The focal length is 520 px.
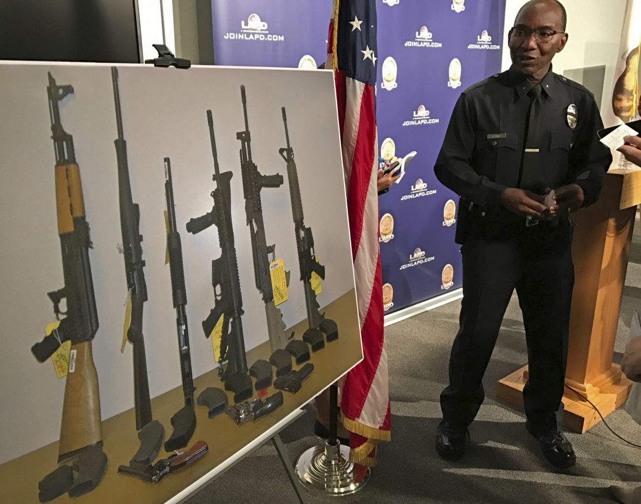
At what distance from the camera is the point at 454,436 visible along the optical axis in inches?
82.7

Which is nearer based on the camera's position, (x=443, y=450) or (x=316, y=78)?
(x=316, y=78)

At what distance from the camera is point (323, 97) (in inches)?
54.7

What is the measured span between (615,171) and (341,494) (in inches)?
66.3

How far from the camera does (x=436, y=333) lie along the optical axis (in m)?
3.29

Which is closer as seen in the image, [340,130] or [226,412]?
[226,412]

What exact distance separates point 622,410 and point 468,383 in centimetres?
97

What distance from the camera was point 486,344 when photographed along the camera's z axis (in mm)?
1979

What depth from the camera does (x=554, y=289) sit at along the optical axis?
6.34 feet

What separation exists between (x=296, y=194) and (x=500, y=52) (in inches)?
118

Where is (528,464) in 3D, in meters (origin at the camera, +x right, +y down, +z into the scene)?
(0.84, 0.85, 2.07)

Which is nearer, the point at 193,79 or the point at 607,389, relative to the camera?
the point at 193,79

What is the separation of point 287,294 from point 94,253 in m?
0.51

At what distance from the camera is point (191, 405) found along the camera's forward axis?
3.36 feet

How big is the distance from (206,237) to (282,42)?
1732 mm

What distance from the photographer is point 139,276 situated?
3.04ft

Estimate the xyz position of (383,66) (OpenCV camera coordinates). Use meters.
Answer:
(0.37, -1.08, 3.02)

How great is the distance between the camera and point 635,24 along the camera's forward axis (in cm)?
333

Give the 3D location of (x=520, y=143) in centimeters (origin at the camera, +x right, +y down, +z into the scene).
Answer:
(73, -40, 189)

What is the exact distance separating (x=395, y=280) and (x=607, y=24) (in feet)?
10.5

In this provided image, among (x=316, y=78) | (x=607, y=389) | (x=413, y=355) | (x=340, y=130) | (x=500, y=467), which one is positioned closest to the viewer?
(x=316, y=78)

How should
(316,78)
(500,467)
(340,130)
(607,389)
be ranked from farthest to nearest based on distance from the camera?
(607,389)
(500,467)
(340,130)
(316,78)

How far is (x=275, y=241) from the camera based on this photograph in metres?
1.23
